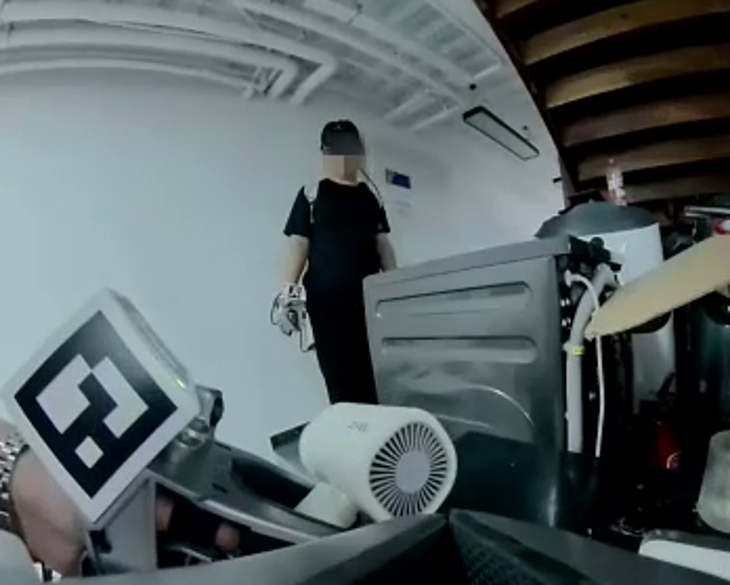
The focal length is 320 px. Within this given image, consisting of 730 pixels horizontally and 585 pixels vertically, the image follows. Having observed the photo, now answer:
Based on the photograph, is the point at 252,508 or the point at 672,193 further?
the point at 672,193

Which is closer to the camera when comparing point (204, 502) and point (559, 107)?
point (204, 502)

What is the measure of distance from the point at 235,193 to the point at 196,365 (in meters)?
0.997

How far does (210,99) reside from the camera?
185.6 centimetres

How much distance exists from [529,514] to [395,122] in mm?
2963

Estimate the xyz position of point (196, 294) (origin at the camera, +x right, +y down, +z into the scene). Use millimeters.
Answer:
(-933, -11, 1763)

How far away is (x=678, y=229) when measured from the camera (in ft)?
4.456

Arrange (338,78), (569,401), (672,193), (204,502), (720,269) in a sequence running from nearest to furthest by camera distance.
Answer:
(204,502) → (720,269) → (569,401) → (672,193) → (338,78)

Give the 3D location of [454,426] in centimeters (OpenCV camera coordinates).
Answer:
(18.4, 29.0, 62.4)

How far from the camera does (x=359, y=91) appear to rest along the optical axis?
2447mm

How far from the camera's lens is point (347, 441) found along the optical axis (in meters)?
0.177

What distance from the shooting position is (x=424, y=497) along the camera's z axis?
0.525 ft

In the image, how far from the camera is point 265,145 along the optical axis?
204.4 cm

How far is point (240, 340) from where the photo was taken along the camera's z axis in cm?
186.6

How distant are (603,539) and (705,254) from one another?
17.69 inches

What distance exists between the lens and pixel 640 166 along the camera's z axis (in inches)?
55.92

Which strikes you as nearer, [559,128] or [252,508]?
[252,508]

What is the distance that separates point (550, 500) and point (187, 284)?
1915 mm

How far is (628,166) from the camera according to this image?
1482mm

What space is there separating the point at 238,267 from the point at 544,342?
70.73 inches

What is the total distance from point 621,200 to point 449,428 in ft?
3.777

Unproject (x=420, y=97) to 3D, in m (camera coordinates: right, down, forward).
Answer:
(0.355, -1.532, 2.341)

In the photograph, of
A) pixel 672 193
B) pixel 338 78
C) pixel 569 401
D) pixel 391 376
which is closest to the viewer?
pixel 569 401
